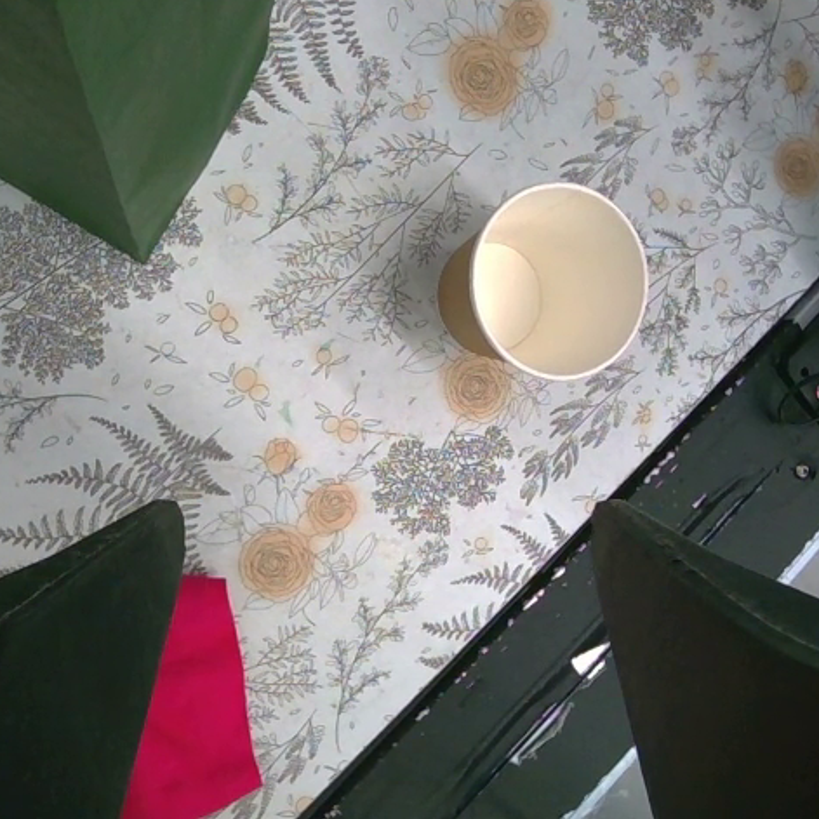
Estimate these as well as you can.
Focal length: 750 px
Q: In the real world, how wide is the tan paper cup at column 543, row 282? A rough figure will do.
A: around 9 cm
